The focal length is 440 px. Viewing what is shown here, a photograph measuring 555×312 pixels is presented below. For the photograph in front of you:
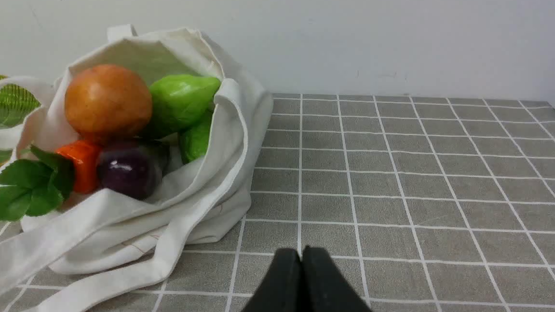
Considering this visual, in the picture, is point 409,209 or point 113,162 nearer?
point 113,162

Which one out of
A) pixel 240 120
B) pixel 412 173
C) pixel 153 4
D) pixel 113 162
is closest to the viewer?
pixel 113 162

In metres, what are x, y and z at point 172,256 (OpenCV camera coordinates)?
(-0.076, 0.073, 0.317)

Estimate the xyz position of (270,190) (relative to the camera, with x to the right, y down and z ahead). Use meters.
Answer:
(-0.007, 0.033, 0.415)

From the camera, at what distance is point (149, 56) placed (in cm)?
39.4

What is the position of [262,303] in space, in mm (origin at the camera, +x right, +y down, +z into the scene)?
(-3, 29, 85)

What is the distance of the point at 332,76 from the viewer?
1.864ft

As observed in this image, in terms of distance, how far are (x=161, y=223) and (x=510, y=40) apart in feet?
1.515

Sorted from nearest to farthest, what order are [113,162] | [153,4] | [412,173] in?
[113,162] < [412,173] < [153,4]

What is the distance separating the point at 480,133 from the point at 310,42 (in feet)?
0.748

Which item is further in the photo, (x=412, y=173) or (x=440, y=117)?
(x=440, y=117)

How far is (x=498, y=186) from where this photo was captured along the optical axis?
1.367ft

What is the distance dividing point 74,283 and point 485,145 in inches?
16.62

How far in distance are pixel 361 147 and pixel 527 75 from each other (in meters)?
0.255

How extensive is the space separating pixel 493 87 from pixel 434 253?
32.3 centimetres

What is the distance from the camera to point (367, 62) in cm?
55.5

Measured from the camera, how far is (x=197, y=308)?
0.298m

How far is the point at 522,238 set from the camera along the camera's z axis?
0.355 metres

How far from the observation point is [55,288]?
31.2 cm

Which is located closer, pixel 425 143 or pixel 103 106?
pixel 103 106

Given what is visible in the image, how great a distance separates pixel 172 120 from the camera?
0.380 m

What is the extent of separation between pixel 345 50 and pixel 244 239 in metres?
0.296

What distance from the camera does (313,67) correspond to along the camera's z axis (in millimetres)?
562
